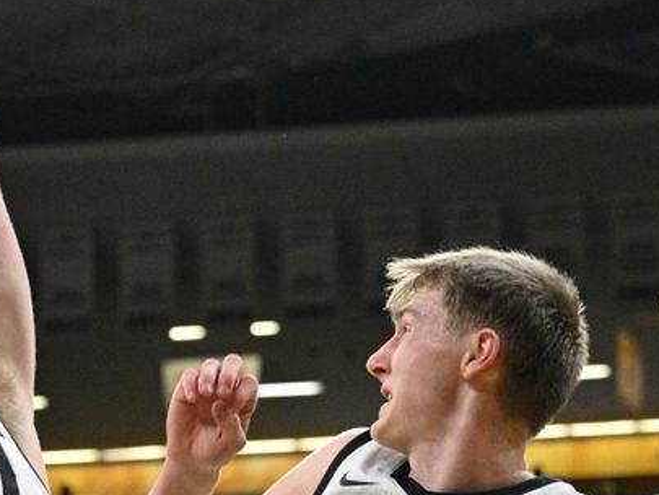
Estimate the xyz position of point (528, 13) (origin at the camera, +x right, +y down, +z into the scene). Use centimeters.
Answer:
(158, -187, 1386)

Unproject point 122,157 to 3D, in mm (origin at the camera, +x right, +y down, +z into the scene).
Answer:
(-1741, -761, 14471)

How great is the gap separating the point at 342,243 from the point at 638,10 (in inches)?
129

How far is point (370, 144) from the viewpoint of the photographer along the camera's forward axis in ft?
46.4

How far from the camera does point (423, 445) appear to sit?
9.72 feet

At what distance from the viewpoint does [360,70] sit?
1365cm

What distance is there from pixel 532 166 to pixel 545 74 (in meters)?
0.75

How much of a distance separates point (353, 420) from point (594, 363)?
2.07 meters

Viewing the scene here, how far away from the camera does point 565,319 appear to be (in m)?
3.03

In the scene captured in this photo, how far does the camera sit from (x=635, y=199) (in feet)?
45.5

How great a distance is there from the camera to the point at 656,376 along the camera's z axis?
14164 mm

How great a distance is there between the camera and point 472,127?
14046mm

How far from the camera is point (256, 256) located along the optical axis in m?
14.3

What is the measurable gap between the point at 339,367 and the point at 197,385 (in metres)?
11.8

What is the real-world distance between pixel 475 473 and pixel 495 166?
11149mm

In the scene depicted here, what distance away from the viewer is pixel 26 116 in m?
14.4

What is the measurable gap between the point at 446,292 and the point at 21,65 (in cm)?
1181

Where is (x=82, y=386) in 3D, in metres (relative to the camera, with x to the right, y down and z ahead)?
(-2.15, 1.21, 14.90)
